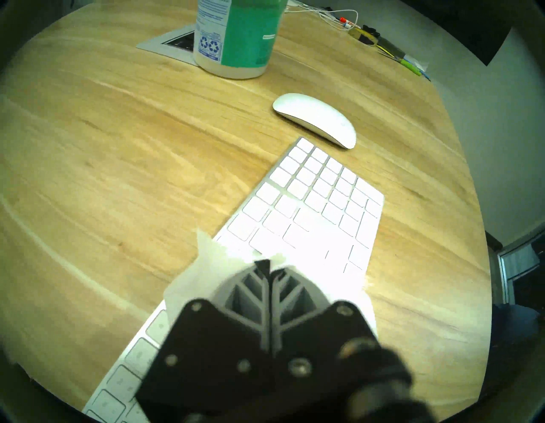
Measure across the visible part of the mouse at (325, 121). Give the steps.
Actual span ≈ 10.8 cm
Edge pixels: (279, 97), (356, 137)
Span in the image = √((356 - 279)² + (137 - 97)²) = 87 px
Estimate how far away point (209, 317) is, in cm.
7.2
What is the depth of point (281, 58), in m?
0.339
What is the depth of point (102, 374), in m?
0.089
